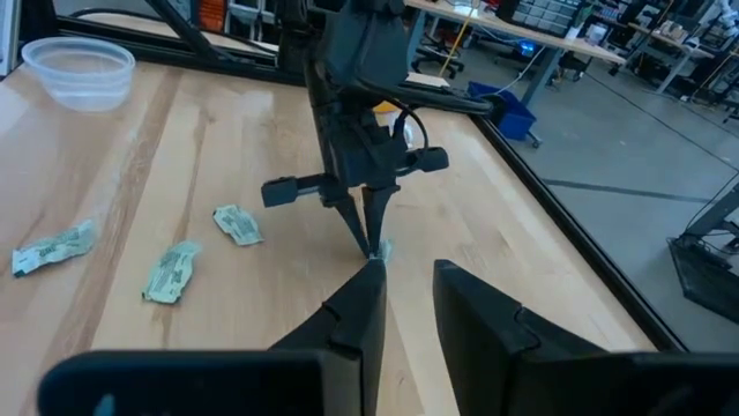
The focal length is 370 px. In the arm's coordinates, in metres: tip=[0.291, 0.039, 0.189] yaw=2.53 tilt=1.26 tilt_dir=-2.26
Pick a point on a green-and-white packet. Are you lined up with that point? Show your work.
Green-and-white packet: pixel (58, 247)
Where the gripper would land if lowered vertically: below the picture
Gap right in the picture ≈ -0.225 m
Gap up in the picture ≈ 0.136 m
Picture right, in the arm's axes = (cos(yaw), sin(yaw)) = (cos(2.53), sin(2.53)) = (-0.819, 0.574)
Picture up, in the arm's axes = (-sin(yaw), cos(yaw)) = (-0.574, -0.819)
Move = gap right × picture right + gap up × picture up = -0.225 × (-0.819, 0.574) + 0.136 × (-0.574, -0.819) = (0.106, -0.241) m
Goal = tip + move = (0.291, 0.039) + (0.106, -0.241) = (0.397, -0.202) m
Distance to move = √(0.106² + (-0.241)²) = 0.263 m
Lined up (within 0.02 m)? 0.263 ≥ 0.02, so no
